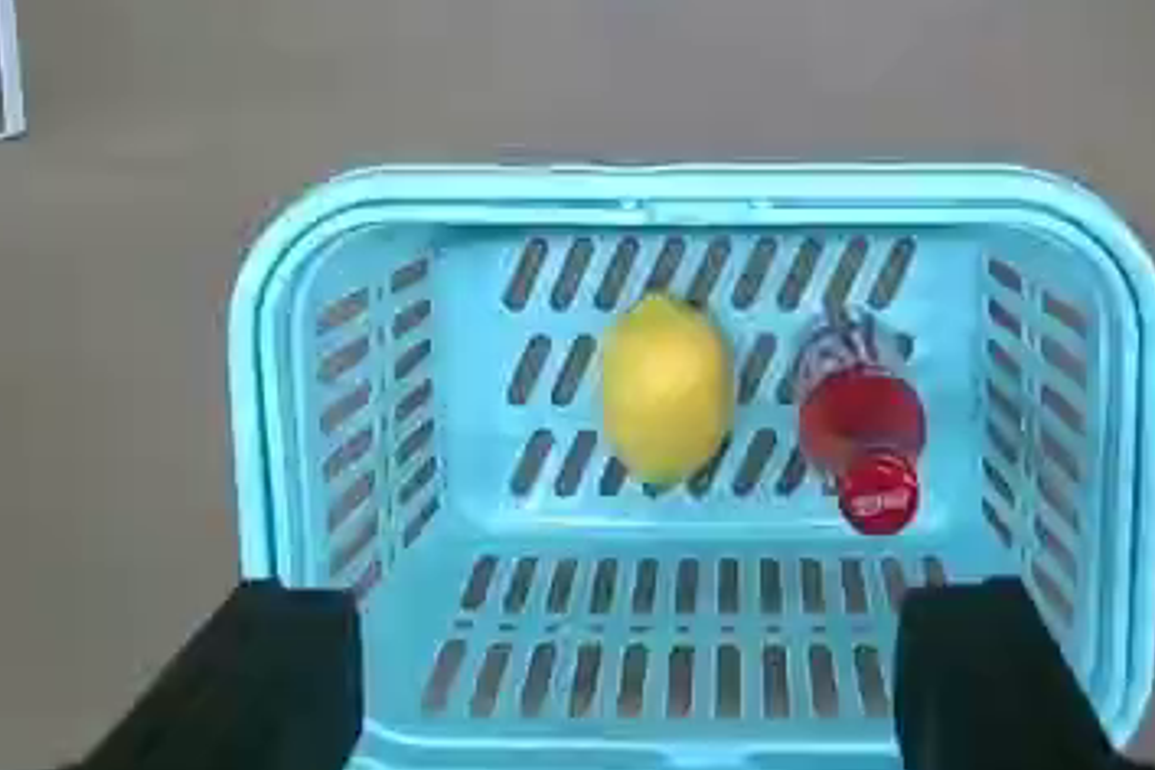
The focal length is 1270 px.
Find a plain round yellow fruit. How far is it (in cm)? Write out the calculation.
Pixel: (667, 393)
Endpoints: (667, 298), (667, 484)
Apparent size = 484 - 298 = 186 px
Real size ≈ 8.4 cm
Distance = focal length * real size / apparent size = 1270 * 8.4 / 186 = 57.4 cm
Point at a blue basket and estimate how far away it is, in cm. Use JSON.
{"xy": [595, 644], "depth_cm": 53.2}
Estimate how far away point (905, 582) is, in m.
0.580
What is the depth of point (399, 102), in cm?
59.8
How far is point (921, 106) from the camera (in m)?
0.594
